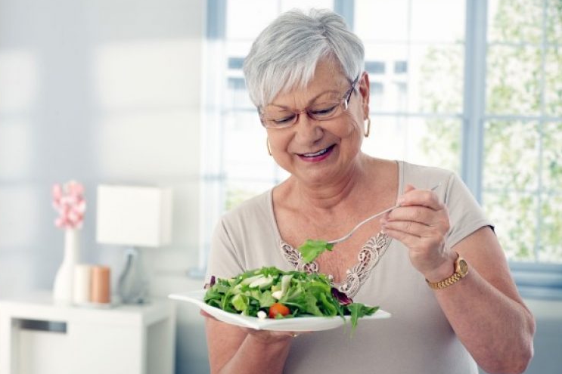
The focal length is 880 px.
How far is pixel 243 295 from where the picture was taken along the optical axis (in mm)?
1600

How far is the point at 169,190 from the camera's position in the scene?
4.36 m

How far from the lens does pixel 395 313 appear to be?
170 cm

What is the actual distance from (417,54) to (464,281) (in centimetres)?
322

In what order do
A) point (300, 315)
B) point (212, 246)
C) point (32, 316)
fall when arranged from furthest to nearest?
1. point (32, 316)
2. point (212, 246)
3. point (300, 315)

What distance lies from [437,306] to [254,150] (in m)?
3.07

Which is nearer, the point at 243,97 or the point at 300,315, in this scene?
the point at 300,315

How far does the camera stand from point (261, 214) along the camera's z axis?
189 cm

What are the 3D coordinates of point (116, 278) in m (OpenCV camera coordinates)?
(-0.88, 0.49, 4.70)

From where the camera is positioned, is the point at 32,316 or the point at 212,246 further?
the point at 32,316

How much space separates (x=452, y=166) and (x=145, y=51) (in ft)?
5.63

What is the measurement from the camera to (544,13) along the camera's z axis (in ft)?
14.9

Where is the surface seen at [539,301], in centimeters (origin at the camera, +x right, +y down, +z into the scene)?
(128, 57, 436)

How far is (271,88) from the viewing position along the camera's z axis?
166 centimetres

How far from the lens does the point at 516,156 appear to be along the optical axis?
457 cm

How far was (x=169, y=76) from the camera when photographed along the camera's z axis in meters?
4.60

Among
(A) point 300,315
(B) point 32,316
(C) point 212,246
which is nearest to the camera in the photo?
(A) point 300,315

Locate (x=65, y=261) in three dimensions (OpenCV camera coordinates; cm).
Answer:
(-107, 37, 436)

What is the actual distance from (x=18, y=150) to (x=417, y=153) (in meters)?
2.17

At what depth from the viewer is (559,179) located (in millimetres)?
4543

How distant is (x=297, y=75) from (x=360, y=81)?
0.61ft

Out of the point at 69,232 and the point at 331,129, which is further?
the point at 69,232

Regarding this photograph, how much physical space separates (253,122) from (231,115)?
119 millimetres
